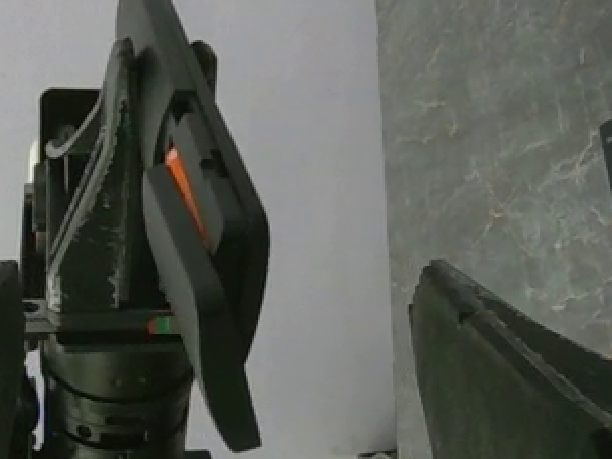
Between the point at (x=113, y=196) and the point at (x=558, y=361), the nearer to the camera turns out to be the point at (x=558, y=361).
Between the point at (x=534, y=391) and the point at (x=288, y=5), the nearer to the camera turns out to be the point at (x=534, y=391).
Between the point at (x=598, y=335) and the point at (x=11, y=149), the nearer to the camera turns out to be the point at (x=598, y=335).
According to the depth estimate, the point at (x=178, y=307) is 17.4 centimetres from the camera.
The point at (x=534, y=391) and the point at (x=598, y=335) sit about 33.7 centimetres from each other.
